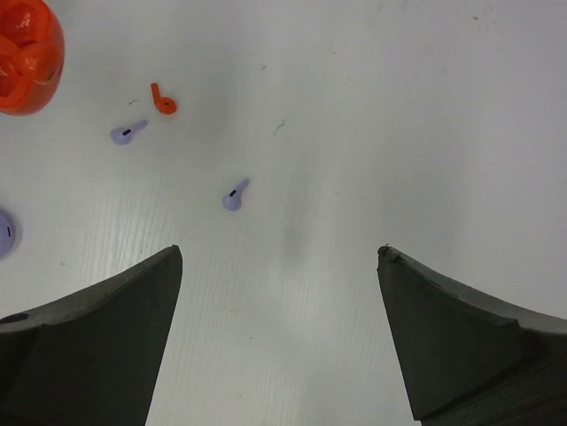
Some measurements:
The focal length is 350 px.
Compute the norm of the vector from the surface at (476, 56) to the surface at (492, 35). Measure in mm. No need to be exact. Answer: about 29 mm
The surface at (224, 19) — depth, in mm? No need to be exact. Answer: about 324 mm
Is it the case that the surface at (565, 308) lies farther from the camera than the surface at (416, 351)? Write 1 for yes and 0 for no. Answer: 1
please estimate depth for the surface at (492, 35)
Measure in mm. No need to be exact. Answer: about 353 mm
How far off is the surface at (341, 396) from whoever took this picture, in mm? No need to be exact. Answer: about 332 mm
I want to know how far the surface at (134, 111) is from the camera. Measure in mm. No need to be exact. Answer: about 314 mm
Could you work out the distance between the surface at (416, 351) and the surface at (565, 308), in mm? No need to be exact. Answer: about 363 mm
Distance between the surface at (341, 396) and the surface at (134, 111) please
Measure in mm. No need to be exact. Answer: about 331 mm
